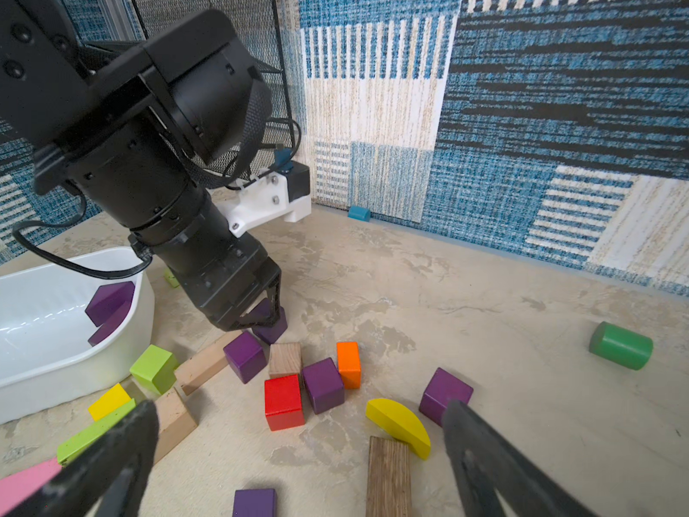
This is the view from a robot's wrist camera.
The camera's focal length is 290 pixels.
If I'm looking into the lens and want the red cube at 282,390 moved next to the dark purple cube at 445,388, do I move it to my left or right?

Left

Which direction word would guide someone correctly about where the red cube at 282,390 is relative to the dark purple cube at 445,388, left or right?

Left

